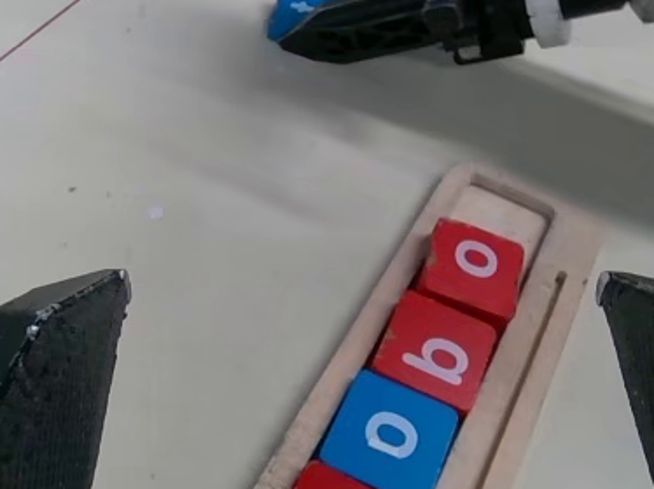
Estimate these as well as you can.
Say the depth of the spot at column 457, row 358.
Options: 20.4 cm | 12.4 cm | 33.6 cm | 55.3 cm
20.4 cm
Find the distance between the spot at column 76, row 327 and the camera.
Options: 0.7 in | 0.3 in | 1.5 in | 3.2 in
3.2 in
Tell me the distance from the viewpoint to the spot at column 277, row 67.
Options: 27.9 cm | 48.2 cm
27.9 cm
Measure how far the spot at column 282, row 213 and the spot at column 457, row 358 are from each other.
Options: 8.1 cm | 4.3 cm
8.1 cm
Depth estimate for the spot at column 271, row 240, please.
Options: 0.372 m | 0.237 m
0.237 m
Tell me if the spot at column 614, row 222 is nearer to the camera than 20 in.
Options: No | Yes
Yes
